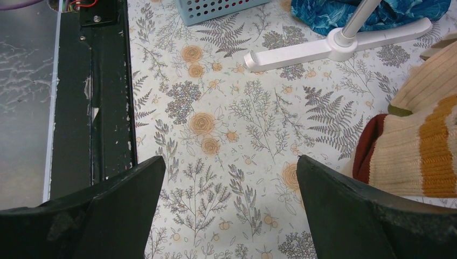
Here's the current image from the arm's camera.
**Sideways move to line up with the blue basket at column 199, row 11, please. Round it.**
Should be 0.06 metres left.

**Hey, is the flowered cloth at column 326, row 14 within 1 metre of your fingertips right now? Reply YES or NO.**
YES.

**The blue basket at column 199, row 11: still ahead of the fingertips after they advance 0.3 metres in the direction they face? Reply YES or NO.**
YES.

